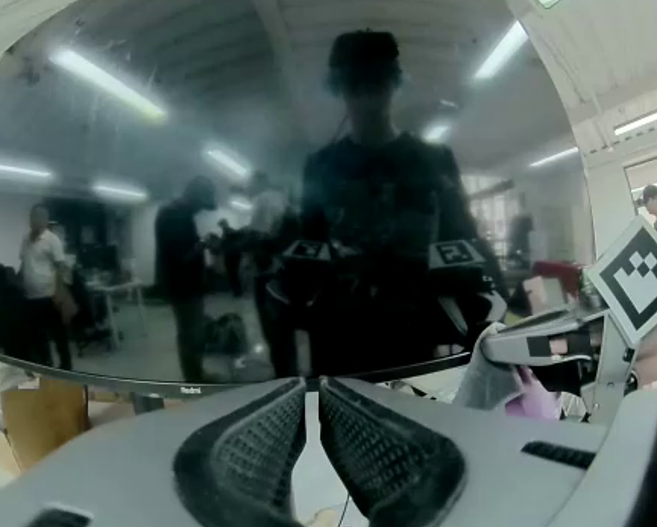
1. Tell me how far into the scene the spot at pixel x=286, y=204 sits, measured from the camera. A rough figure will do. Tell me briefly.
Looks like 8 inches.
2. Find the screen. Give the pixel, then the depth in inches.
x=282, y=186, 8 inches
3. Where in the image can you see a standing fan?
I can't spot any standing fan.
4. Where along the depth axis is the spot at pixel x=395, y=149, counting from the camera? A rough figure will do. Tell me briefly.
Approximately 8 inches.
